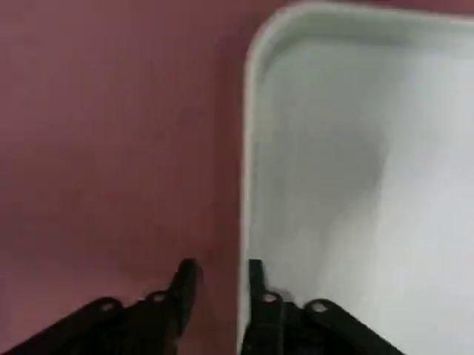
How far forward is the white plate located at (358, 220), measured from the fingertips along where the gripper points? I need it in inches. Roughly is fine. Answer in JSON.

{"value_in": 1}

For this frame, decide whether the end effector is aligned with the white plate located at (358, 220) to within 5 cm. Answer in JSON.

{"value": false}

